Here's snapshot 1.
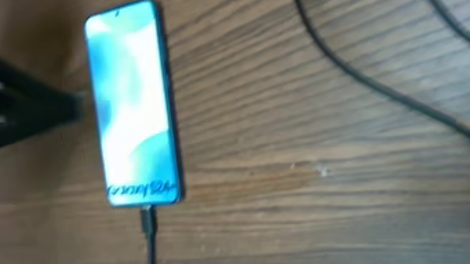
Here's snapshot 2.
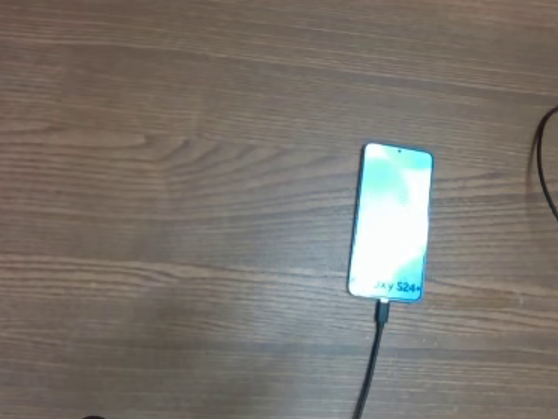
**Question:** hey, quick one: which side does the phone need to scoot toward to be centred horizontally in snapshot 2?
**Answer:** left

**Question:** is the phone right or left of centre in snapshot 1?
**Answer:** left

